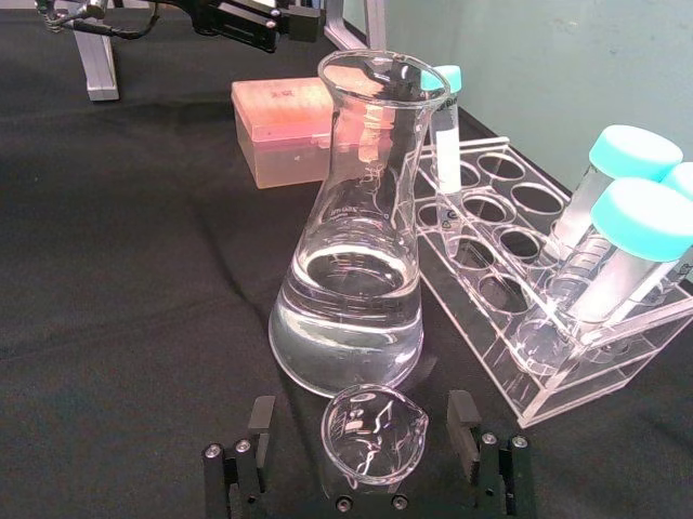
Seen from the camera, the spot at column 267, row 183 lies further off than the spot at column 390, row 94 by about 7 inches.
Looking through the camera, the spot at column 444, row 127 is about 9 inches away.
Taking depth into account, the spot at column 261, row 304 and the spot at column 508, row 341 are 6 inches apart.
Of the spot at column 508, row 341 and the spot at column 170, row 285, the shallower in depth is the spot at column 508, row 341.
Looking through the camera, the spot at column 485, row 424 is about 9 inches away.
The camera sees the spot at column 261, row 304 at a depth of 10 inches.
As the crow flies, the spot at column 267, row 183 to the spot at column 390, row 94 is 8 inches.
